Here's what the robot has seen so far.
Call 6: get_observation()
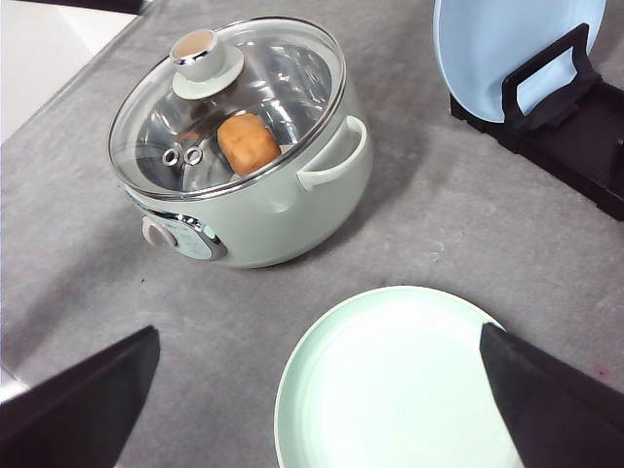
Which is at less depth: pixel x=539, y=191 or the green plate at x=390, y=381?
The green plate at x=390, y=381.
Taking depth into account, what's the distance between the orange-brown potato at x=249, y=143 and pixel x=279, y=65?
Around 10.9 cm.
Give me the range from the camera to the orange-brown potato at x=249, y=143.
Around 43.7 cm.
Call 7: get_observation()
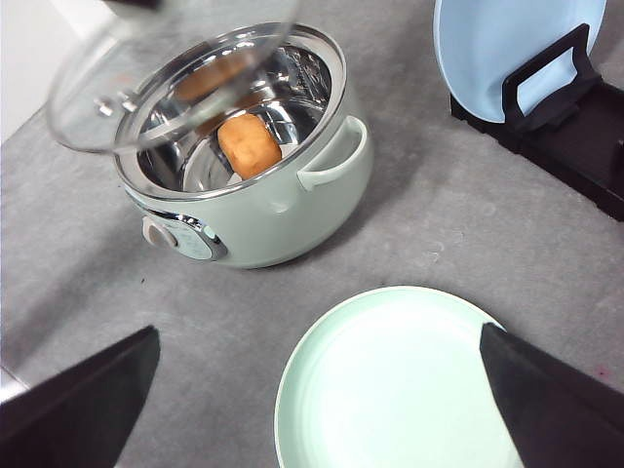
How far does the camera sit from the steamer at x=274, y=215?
Around 38.2 cm.
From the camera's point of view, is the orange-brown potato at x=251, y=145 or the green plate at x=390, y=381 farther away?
The orange-brown potato.
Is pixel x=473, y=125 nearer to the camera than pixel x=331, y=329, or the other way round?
Pixel x=331, y=329.
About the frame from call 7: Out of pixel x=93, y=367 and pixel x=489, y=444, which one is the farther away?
Pixel x=489, y=444.
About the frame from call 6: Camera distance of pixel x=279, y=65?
Around 48.4 cm.
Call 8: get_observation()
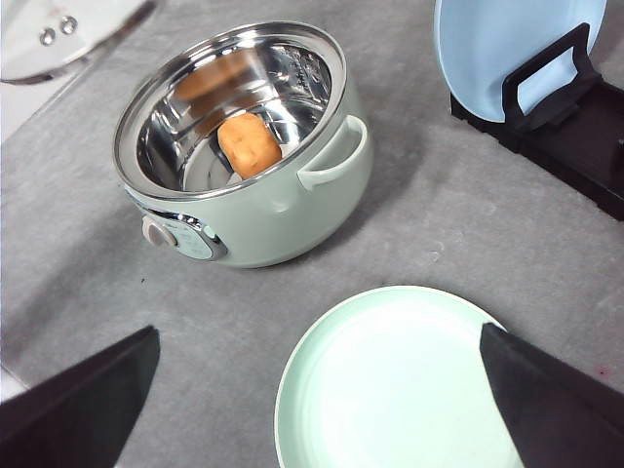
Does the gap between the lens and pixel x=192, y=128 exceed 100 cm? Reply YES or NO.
NO.
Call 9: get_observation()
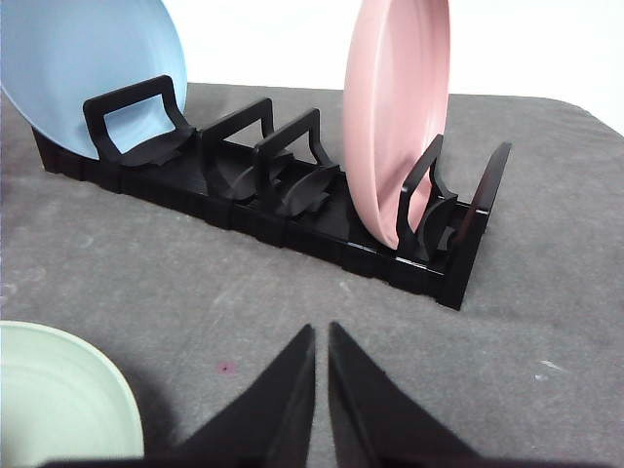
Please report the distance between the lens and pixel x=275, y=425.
Around 6.5 cm.
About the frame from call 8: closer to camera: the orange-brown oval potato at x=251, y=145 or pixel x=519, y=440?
Pixel x=519, y=440.
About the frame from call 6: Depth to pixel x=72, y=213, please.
Around 61.1 cm.
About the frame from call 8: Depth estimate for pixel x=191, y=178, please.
Around 49.1 cm.
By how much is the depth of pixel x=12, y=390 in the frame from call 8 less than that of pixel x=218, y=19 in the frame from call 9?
16.6 cm.
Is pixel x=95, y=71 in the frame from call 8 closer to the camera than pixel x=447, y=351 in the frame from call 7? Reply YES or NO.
NO.
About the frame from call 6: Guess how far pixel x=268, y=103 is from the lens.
Around 51.4 cm.
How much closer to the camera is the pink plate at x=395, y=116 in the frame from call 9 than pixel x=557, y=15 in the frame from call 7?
8.4 cm.
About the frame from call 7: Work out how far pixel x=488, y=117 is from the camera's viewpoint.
Around 44.8 cm.
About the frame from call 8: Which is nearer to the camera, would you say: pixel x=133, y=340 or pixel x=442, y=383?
Pixel x=133, y=340.
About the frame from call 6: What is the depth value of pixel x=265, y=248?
Around 40.9 cm.
